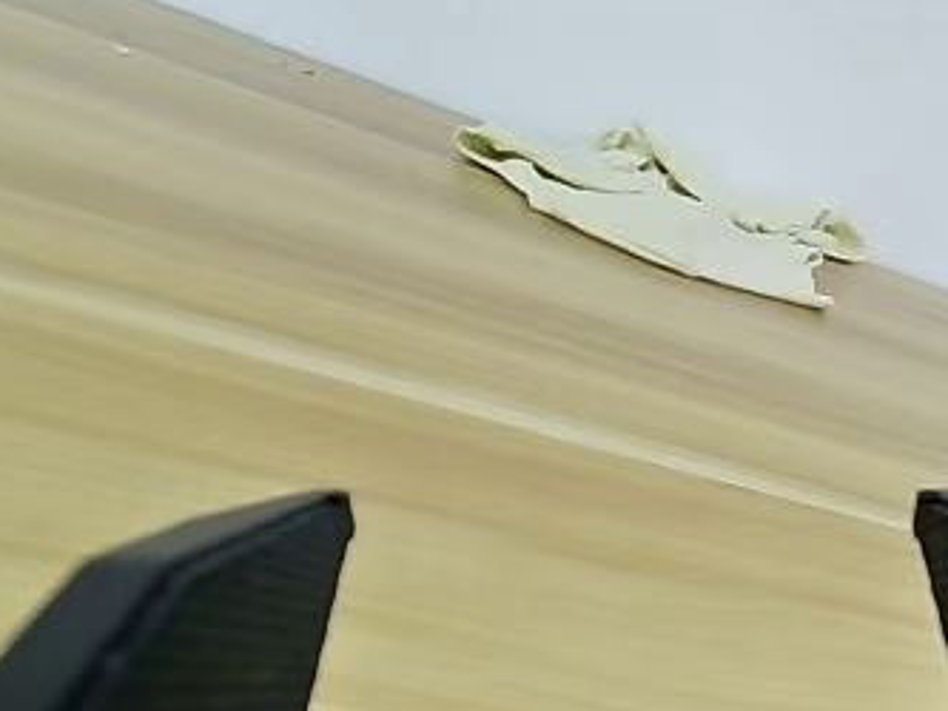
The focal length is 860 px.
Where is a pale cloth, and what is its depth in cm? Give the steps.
Pixel: (653, 209)
Edges: (480, 125), (821, 270)
Apparent size = √((821 - 480)² + (270 - 125)²) = 371 px
Actual size ≈ 23.2 cm
Depth = focal length · actual size / apparent size = 860 · 23.2 / 371 = 53.8 cm
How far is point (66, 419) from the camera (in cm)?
18.5
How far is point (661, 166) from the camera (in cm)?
55.9
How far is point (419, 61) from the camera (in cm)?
53.4
